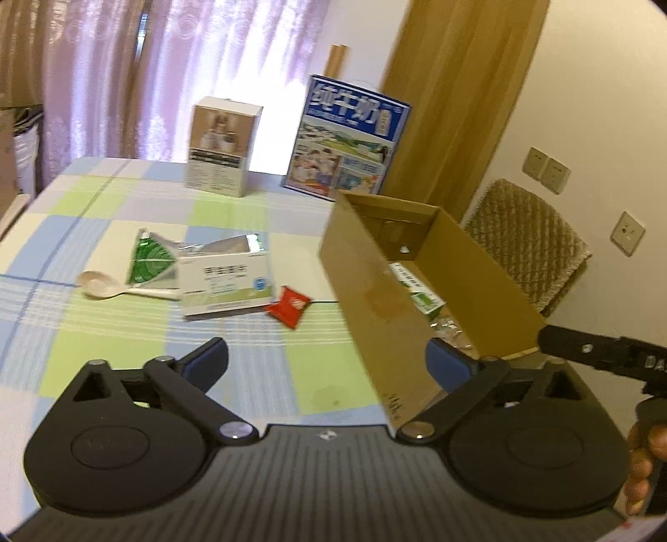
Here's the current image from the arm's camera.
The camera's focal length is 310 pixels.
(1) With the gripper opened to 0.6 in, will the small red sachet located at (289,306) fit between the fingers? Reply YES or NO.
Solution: NO.
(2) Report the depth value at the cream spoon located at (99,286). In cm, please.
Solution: 33.0 cm.
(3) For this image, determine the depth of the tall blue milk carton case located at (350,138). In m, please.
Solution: 0.631 m.
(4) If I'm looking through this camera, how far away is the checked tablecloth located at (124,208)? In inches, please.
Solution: 18.7 in.
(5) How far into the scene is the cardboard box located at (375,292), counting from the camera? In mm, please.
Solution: 353 mm.
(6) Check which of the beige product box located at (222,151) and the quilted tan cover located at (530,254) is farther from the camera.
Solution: The quilted tan cover.
